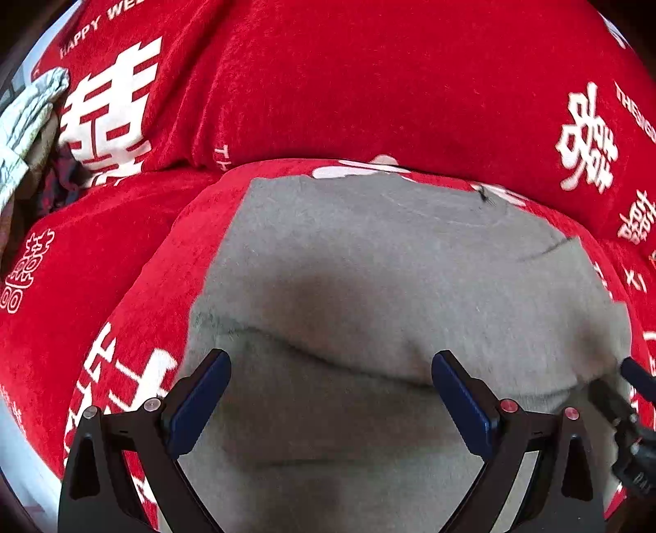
What's the distance to the spot at column 376, row 78 from the camera position? Give it in centimeters. Answer in a sentence.
Answer: From where the picture was taken, the spot at column 376, row 78 is about 22.1 cm away.
What distance separates the spot at column 482, row 293 from the camera? Give it in centimeters. Answer in a sentence.
Answer: Looking through the camera, the spot at column 482, row 293 is about 16.5 cm away.
The spot at column 486, row 146 or the spot at column 223, row 262, which one's closer? Answer in a sentence.
Answer: Of the spot at column 223, row 262 and the spot at column 486, row 146, nearest the camera position is the spot at column 223, row 262.
What distance is the spot at column 187, row 230 from the camera at? Give it in centimeters. Answer in a sentence.
Answer: The scene depth at the spot at column 187, row 230 is 24.7 cm.
Depth reading at the spot at column 122, row 203? Give it in centimeters. Answer in a sentence.
Answer: Judging by eye, the spot at column 122, row 203 is 26.6 cm from the camera.
How far does the camera sit from the spot at column 283, row 280? Give it in centimeters. Answer in a sentence.
Answer: In camera coordinates, the spot at column 283, row 280 has a depth of 16.1 cm.
